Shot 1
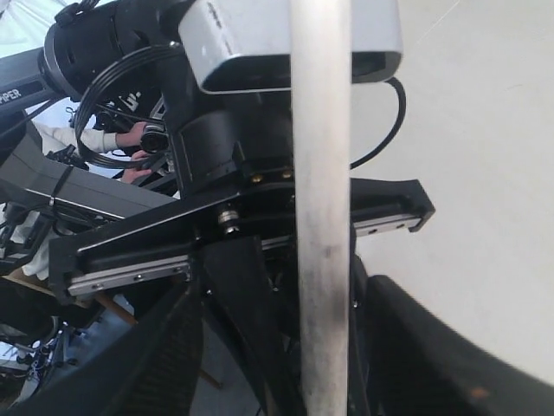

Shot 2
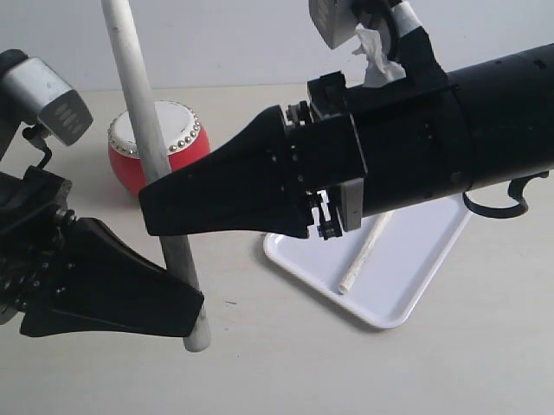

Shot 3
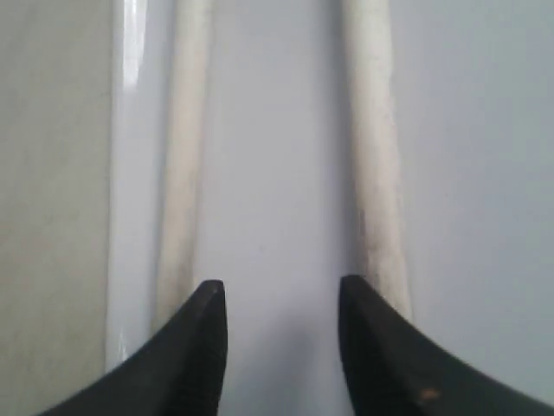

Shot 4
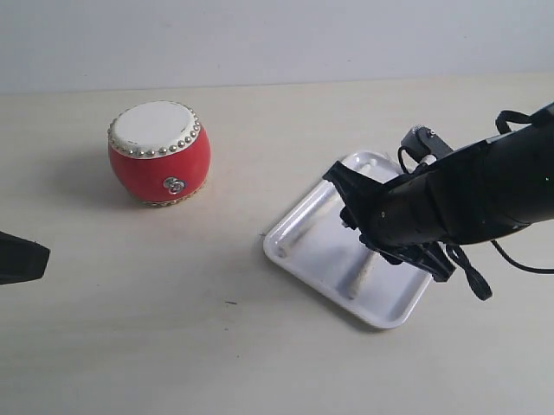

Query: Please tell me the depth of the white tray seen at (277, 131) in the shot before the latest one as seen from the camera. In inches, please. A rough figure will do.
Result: 6
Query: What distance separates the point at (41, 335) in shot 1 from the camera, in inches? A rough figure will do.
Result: 123
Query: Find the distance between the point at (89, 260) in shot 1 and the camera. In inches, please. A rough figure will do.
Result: 6
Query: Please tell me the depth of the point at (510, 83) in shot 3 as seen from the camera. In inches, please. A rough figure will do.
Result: 5
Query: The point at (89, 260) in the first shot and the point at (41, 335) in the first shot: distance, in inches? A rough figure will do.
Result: 139
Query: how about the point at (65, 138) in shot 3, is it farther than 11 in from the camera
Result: Nope.
